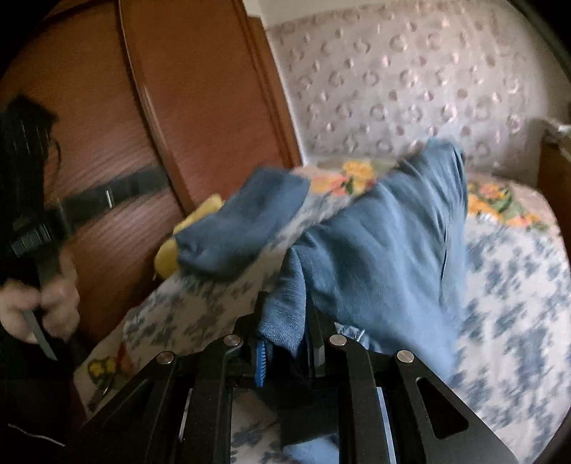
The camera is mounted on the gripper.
The estimated depth of the point at (269, 107) from the camera is 102.4 cm.
The estimated depth of the point at (136, 139) from the camera is 56.8 cm.
Seen from the camera, the point at (202, 187) lies at a depth of 83.2 cm.
The scene depth at the point at (206, 361) is 7.3 cm.
The camera is separated from the point at (186, 104) by 68.0 cm.
Measured from the camera, the closer of the point at (371, 136) and the point at (116, 146) is the point at (116, 146).
A string stretched from the point at (136, 139) to the point at (269, 107) would measure 73.5 cm.
